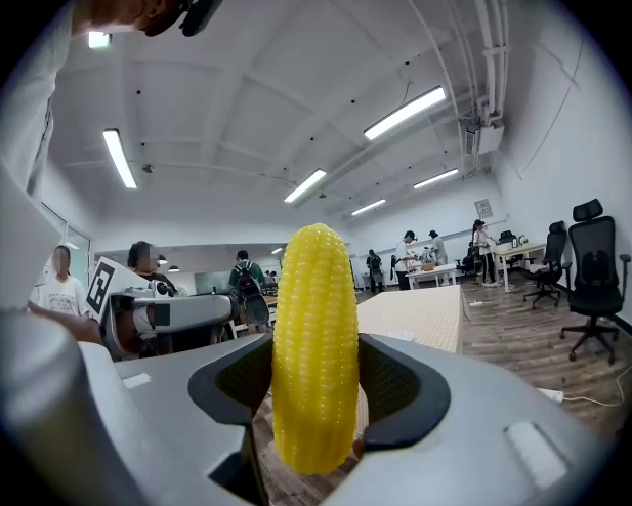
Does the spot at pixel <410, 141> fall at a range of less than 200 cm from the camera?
No
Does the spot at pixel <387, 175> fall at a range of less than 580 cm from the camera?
Yes
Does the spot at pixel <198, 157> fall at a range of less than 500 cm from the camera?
Yes
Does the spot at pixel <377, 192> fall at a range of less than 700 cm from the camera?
Yes
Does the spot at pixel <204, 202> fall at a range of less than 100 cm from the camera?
No
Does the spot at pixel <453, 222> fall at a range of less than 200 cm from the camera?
No
